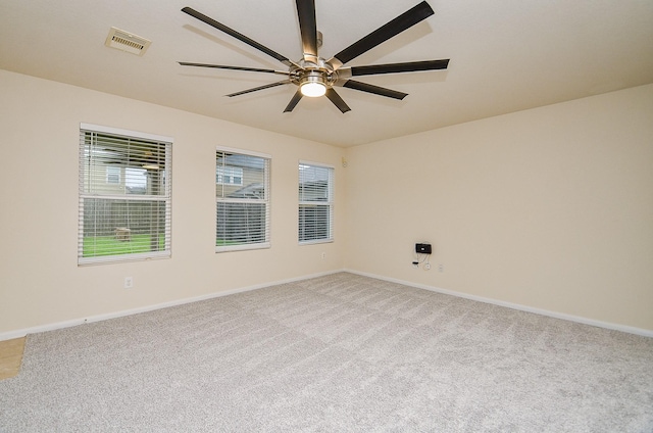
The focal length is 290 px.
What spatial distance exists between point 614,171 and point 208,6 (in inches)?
161

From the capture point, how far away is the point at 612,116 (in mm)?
3059

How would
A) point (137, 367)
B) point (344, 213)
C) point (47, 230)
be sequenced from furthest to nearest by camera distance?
point (344, 213) → point (47, 230) → point (137, 367)

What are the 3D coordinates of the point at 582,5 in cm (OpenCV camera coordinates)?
(160, -132, 180)

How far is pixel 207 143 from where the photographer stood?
13.0 ft

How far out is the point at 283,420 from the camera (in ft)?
5.59

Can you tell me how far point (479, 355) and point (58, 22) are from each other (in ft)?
13.5

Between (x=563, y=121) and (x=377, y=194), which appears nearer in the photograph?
(x=563, y=121)

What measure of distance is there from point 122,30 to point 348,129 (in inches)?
118

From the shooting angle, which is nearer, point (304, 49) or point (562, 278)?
point (304, 49)

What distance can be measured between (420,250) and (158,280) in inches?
147

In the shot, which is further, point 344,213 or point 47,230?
point 344,213

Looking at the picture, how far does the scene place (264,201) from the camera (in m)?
4.64

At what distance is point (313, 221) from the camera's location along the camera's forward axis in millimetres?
5484

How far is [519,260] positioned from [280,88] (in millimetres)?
3573

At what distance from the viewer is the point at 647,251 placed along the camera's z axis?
9.48 feet

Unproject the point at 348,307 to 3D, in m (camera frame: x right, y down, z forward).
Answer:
(0.28, 1.16, 3.65)

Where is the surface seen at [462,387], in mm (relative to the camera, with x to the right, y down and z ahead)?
(962, 1207, 2027)

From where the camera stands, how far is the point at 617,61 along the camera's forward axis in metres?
2.45

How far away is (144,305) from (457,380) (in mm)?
3443

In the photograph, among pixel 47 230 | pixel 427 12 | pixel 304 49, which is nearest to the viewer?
pixel 427 12

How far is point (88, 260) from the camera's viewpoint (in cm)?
314

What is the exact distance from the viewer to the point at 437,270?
14.6 ft
